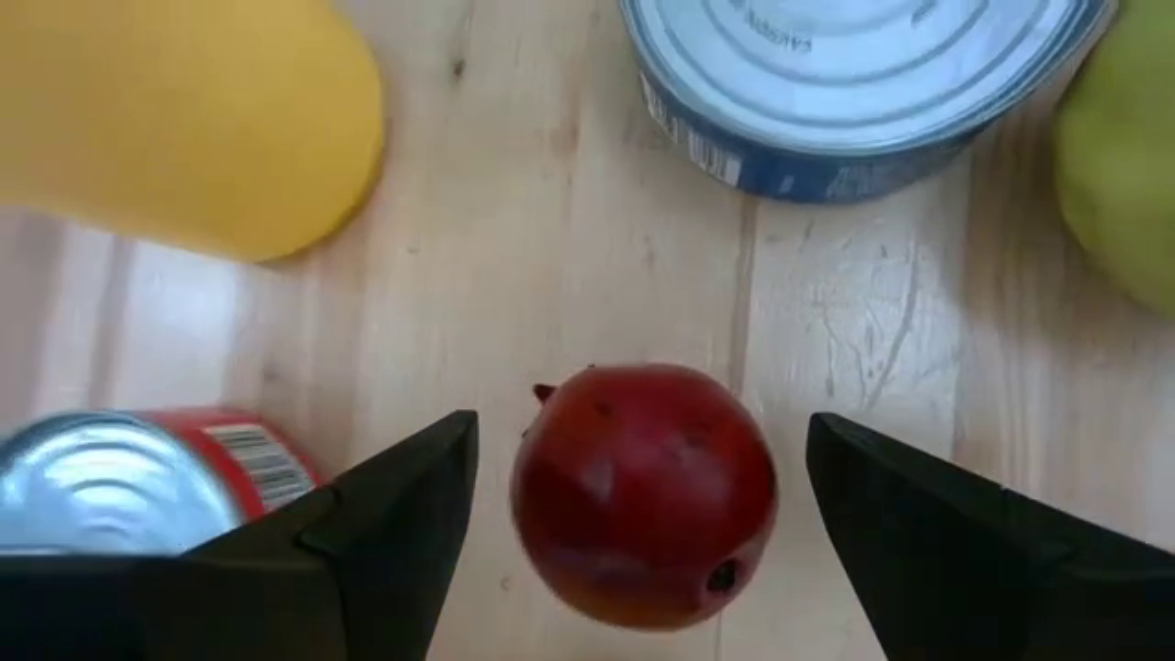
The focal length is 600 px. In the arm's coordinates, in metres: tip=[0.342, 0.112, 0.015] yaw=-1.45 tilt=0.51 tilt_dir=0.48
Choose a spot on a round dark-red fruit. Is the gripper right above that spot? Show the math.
Round dark-red fruit: pixel (641, 494)
Spot straight below the gripper: (646, 435)
Error right in the picture: about 0.001 m
Error up in the picture: about -0.007 m
Picture right, in the arm's axes = (cos(yaw), sin(yaw)) = (cos(-1.45), sin(-1.45)) = (0.121, -0.993)
Picture up, in the arm's axes = (-sin(yaw), cos(yaw)) = (0.993, 0.121)
Move = error right * picture right + error up * picture up = 0.001 * (0.121, -0.993) + (-0.007) * (0.993, 0.121) = (-0.007, -0.002) m
Target = tip + move = (0.342, 0.112) + (-0.007, -0.002) = (0.335, 0.110) m
Length of the move = sqrt((-0.007)^2 + (-0.002)^2) = 0.007 m
Lined up (within 0.02 m)? 0.007 < 0.02, so yes
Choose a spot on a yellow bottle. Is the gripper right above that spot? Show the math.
Yellow bottle: pixel (184, 120)
Spot straight below the gripper: (646, 435)
Error right in the picture: about -0.077 m
Error up in the picture: about 0.054 m
Picture right, in the arm's axes = (cos(yaw), sin(yaw)) = (cos(-1.45), sin(-1.45)) = (0.121, -0.993)
Picture up, in the arm's axes = (-sin(yaw), cos(yaw)) = (0.993, 0.121)
Move = error right * picture right + error up * picture up = -0.077 * (0.121, -0.993) + 0.054 * (0.993, 0.121) = (0.044, 0.083) m
Target = tip + move = (0.342, 0.112) + (0.044, 0.083) = (0.386, 0.195) m
Length of the move = sqrt(0.044^2 + 0.083^2) = 0.094 m
Lined up (within 0.02 m)? 0.094 >= 0.02, so no
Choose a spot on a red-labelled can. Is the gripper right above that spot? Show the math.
Red-labelled can: pixel (136, 487)
Spot straight below the gripper: (646, 435)
Error right in the picture: about -0.109 m
Error up in the picture: about -0.013 m
Picture right, in the arm's axes = (cos(yaw), sin(yaw)) = (cos(-1.45), sin(-1.45)) = (0.121, -0.993)
Picture up, in the arm's axes = (-sin(yaw), cos(yaw)) = (0.993, 0.121)
Move = error right * picture right + error up * picture up = -0.109 * (0.121, -0.993) + (-0.013) * (0.993, 0.121) = (-0.026, 0.107) m
Target = tip + move = (0.342, 0.112) + (-0.026, 0.107) = (0.316, 0.219) m
Length of the move = sqrt((-0.026)^2 + 0.107^2) = 0.110 m
Lined up (within 0.02 m)? 0.110 >= 0.02, so no
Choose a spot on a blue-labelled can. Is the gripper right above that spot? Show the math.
Blue-labelled can: pixel (863, 74)
Spot straight below the gripper: (646, 435)
Error right in the picture: about 0.039 m
Error up in the picture: about 0.065 m
Picture right, in the arm's axes = (cos(yaw), sin(yaw)) = (cos(-1.45), sin(-1.45)) = (0.121, -0.993)
Picture up, in the arm's axes = (-sin(yaw), cos(yaw)) = (0.993, 0.121)
Move = error right * picture right + error up * picture up = 0.039 * (0.121, -0.993) + 0.065 * (0.993, 0.121) = (0.069, -0.031) m
Target = tip + move = (0.342, 0.112) + (0.069, -0.031) = (0.411, 0.081) m
Length of the move = sqrt(0.069^2 + (-0.031)^2) = 0.076 m
Lined up (within 0.02 m)? 0.076 >= 0.02, so no
